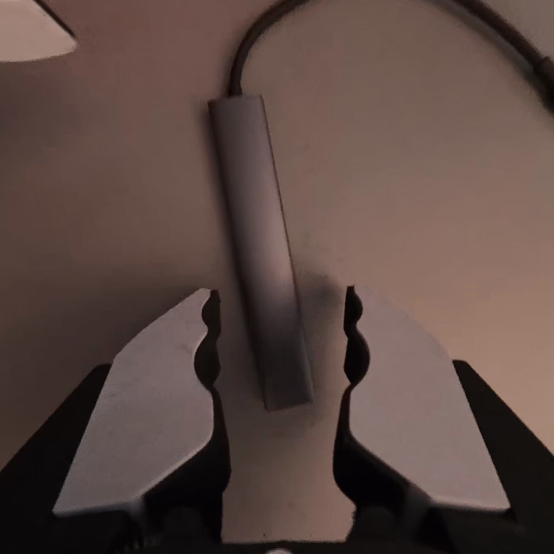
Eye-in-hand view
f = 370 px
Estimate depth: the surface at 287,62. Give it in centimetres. approximately 15.9 centimetres
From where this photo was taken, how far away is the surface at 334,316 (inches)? approximately 6.1 inches
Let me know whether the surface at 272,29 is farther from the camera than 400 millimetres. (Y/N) N
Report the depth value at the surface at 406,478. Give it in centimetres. approximately 6.2 centimetres
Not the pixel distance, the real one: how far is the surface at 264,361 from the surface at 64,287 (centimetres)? approximately 8.5 centimetres
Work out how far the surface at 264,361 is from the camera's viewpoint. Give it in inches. approximately 5.7 inches
